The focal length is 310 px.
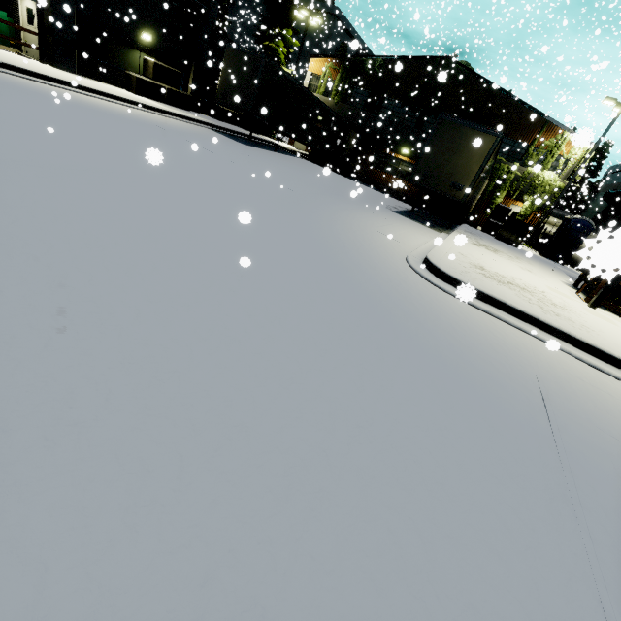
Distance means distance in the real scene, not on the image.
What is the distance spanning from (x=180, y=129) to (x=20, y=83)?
525 cm

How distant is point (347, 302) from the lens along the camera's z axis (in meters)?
4.27

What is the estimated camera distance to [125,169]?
19.5 feet

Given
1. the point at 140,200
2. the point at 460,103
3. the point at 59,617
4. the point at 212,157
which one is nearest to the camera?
the point at 59,617

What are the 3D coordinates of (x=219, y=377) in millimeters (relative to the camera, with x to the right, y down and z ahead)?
(-679, 504, 2322)

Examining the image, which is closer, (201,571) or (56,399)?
(201,571)

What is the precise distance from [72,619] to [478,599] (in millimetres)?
1879

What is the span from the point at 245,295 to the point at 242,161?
10216mm

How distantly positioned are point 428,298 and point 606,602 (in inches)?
166

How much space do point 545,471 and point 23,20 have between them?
26.1 meters

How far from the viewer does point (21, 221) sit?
10.5ft

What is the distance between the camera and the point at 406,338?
3.93 meters

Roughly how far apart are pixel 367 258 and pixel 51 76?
47.8 ft

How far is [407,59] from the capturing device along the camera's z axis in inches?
1003

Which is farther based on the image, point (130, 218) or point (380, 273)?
point (380, 273)

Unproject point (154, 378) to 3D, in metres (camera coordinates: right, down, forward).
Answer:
(-1.06, 0.47, 2.12)

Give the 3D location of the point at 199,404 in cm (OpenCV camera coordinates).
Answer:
(-74, 62, 207)

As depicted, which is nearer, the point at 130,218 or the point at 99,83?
the point at 130,218

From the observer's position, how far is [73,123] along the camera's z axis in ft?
25.2

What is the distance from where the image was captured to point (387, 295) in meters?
5.00

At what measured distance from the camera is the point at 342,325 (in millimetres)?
3656

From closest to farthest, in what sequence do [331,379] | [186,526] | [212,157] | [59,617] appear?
1. [59,617]
2. [186,526]
3. [331,379]
4. [212,157]

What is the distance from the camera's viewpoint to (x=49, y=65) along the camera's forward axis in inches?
593
